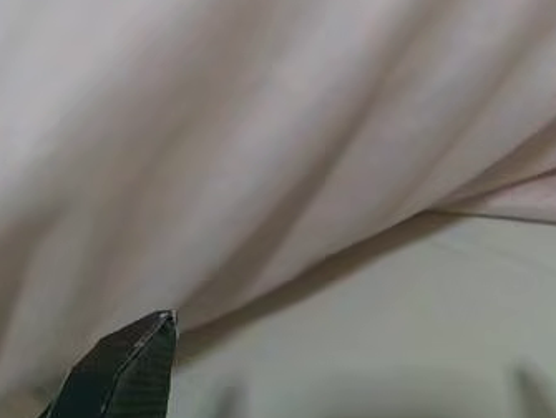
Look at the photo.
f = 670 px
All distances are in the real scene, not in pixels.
> Measure the spot at pixel [400, 57] to the spot at pixel [367, 29], straight line. Answer in a sentence.
The 3D distance between the spot at pixel [400, 57] and the spot at pixel [367, 29] comes to 1.3 centimetres.
> Camera-to-spot at pixel [299, 398] range? Answer in a sentence.
The range from the camera to the spot at pixel [299, 398] is 17.1 centimetres.
> quick check: the spot at pixel [248, 19] or the spot at pixel [279, 312] closer to cam? Answer in a sentence.
Looking at the spot at pixel [248, 19] and the spot at pixel [279, 312], what sits nearer the lens is the spot at pixel [248, 19].
> Less than 20 centimetres between the lens and the spot at pixel [317, 140]?
Yep
> From where this photo was taken, how far away is the spot at pixel [400, 57]? Answer in a sentence.
The spot at pixel [400, 57] lies at roughly 13.3 centimetres from the camera.
> Checking: how far is the spot at pixel [191, 160] from my camera right now? Answer in a sentence.
The estimated depth of the spot at pixel [191, 160] from the camera is 12.8 centimetres.
> Estimate depth: the spot at pixel [367, 29]. Answer in a sentence.
The range from the camera to the spot at pixel [367, 29] is 12.3 centimetres.
